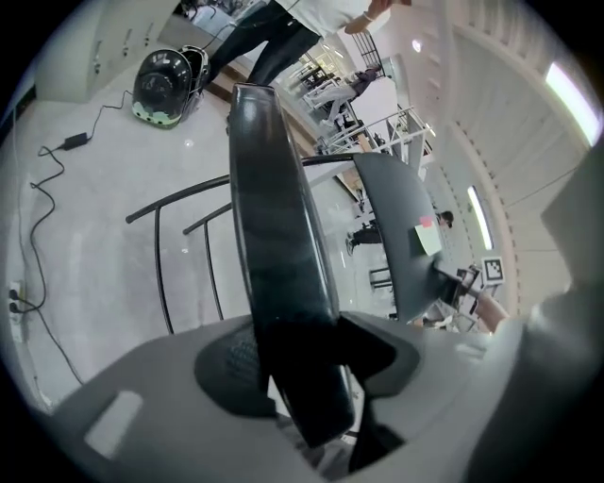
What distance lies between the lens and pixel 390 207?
309mm

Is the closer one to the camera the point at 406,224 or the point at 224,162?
the point at 406,224

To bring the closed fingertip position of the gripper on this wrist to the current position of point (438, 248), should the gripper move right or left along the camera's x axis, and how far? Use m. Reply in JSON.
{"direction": "right", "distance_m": 0.337}

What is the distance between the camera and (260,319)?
82mm

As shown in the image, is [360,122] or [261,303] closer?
[261,303]

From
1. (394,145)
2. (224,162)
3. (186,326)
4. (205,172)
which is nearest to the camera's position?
(186,326)

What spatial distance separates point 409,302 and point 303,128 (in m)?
2.182

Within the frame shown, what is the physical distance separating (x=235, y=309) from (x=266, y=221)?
74.1cm

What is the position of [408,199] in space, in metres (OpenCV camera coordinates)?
(0.260, -0.109, 0.309)

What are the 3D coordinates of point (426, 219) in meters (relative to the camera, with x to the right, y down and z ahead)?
(0.310, -0.059, 0.301)

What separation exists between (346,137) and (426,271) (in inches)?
109.23

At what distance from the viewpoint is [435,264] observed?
0.292m

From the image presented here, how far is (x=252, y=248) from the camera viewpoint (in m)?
0.088

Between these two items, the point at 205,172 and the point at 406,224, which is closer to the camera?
the point at 406,224

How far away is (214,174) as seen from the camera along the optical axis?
71.1 cm

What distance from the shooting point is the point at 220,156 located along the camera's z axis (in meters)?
0.758

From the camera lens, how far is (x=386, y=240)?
11.96 inches

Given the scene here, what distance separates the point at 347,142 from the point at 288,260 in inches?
113.51

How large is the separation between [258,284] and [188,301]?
2.142 feet

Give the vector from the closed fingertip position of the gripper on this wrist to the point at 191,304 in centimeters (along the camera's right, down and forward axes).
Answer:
(-50.0, 21.4, 37.3)

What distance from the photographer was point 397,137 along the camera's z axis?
1755 mm

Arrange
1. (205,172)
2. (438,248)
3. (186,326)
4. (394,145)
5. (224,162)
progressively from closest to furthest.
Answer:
(438,248), (186,326), (205,172), (224,162), (394,145)

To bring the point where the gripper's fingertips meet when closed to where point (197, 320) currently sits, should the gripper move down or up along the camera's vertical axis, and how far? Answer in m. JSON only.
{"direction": "down", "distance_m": 0.289}

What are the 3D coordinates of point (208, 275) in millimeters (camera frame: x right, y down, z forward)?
(-459, 159, 581)

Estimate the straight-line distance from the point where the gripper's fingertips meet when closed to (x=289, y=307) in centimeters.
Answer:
3.5

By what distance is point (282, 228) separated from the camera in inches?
3.62

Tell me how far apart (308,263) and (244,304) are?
2.487ft
